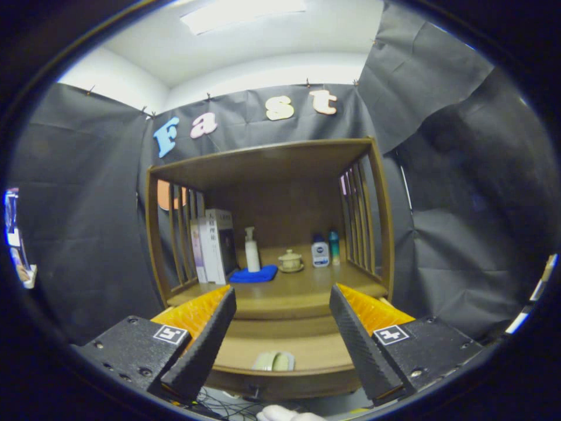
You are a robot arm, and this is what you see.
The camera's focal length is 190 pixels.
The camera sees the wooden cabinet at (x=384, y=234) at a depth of 34.4 cm.
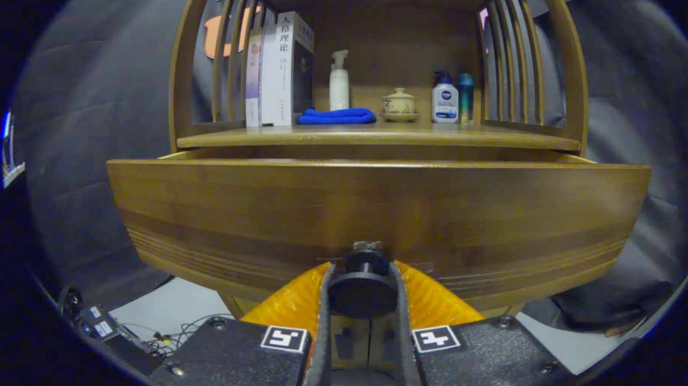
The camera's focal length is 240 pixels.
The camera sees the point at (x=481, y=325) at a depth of 6.1 cm.
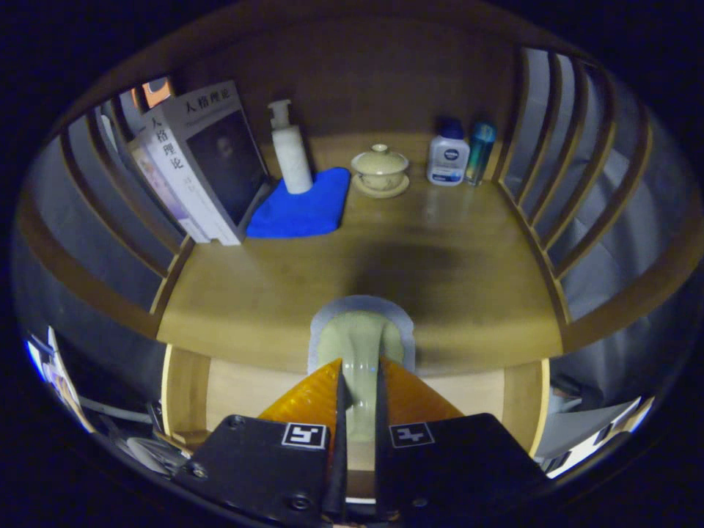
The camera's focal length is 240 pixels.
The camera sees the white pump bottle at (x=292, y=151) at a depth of 30.2 cm.
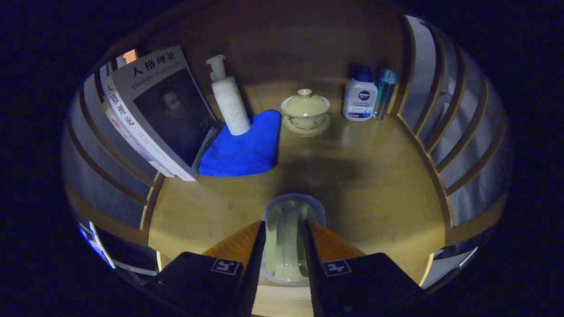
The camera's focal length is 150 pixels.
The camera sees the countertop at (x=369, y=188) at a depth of 18.5 cm.
